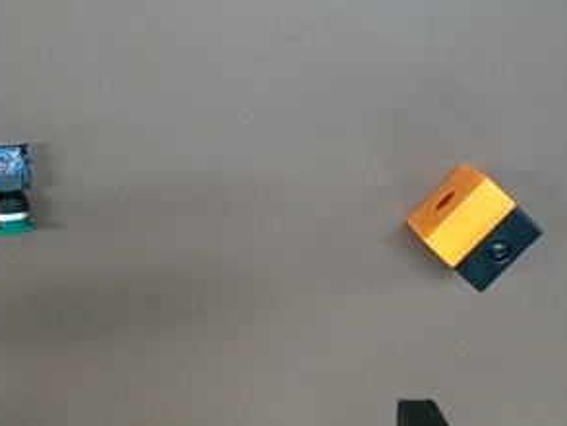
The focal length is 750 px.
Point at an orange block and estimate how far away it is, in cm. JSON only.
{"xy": [465, 206], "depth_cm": 58.9}
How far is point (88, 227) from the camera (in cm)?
67.8
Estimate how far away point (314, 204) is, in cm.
66.9
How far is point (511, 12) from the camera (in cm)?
64.1
